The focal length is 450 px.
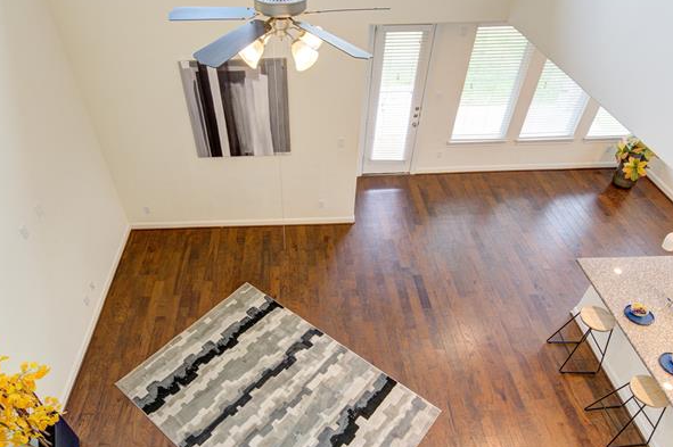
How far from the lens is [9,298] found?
304cm

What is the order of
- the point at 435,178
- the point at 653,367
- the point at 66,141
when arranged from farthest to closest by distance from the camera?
the point at 435,178 > the point at 66,141 > the point at 653,367

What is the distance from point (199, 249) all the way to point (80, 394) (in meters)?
2.13

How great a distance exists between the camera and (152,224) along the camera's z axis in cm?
564

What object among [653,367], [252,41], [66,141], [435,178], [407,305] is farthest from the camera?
[435,178]

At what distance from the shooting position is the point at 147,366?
13.3ft

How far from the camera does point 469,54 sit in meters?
6.00

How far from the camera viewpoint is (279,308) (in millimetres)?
4734

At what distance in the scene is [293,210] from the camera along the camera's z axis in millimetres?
5772

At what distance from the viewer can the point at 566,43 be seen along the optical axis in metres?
3.83

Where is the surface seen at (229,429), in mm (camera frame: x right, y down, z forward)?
(-922, 1763, 3634)

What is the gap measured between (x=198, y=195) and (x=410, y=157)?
10.1 feet

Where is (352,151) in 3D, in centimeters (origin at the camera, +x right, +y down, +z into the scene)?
(15, -79, 534)

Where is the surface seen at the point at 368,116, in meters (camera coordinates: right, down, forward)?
(0.39, -1.39, 6.31)

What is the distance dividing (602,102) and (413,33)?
2.88 m

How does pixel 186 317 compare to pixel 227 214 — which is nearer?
pixel 186 317

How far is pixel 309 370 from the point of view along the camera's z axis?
416cm

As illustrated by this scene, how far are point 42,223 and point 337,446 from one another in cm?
306

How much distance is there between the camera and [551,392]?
409 centimetres

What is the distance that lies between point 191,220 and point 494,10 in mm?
3994

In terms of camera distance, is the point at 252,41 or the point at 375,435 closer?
the point at 252,41

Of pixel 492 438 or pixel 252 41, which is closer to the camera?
pixel 252 41

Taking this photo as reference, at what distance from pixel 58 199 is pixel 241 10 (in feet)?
9.35
